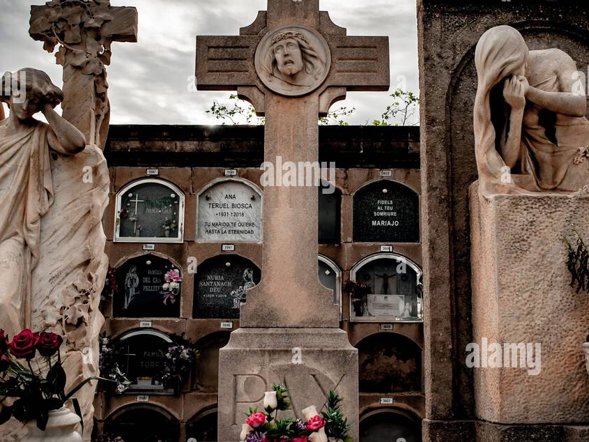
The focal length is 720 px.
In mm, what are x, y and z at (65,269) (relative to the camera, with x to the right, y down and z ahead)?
(-1525, 323, 4845)

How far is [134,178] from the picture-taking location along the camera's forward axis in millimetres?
11306

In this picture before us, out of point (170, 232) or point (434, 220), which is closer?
point (434, 220)

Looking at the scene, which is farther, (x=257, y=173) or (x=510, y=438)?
(x=257, y=173)

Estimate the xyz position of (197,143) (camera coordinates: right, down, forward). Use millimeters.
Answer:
(-1525, -1223, 11385)

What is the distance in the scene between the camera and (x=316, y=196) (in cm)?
583

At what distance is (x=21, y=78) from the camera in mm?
4925

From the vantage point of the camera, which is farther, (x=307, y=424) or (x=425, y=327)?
(x=425, y=327)

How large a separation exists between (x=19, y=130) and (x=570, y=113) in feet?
12.5

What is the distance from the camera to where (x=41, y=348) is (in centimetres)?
382

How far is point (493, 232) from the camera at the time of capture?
4.61 meters

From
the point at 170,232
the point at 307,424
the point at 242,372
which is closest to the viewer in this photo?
the point at 307,424

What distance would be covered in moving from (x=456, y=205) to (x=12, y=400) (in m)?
3.31

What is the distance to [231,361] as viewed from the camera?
17.2 feet

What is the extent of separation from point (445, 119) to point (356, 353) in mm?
1877

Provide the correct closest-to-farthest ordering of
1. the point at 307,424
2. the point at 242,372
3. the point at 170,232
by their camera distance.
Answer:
1. the point at 307,424
2. the point at 242,372
3. the point at 170,232

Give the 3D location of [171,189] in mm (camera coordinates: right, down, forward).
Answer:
(-1917, -496, 11322)

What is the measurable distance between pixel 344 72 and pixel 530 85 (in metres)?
1.62

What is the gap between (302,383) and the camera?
5.22 m

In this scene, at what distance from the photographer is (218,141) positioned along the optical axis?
37.4 feet

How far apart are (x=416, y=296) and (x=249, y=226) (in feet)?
9.14

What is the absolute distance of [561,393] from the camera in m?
4.45

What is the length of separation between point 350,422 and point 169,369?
5.88 meters
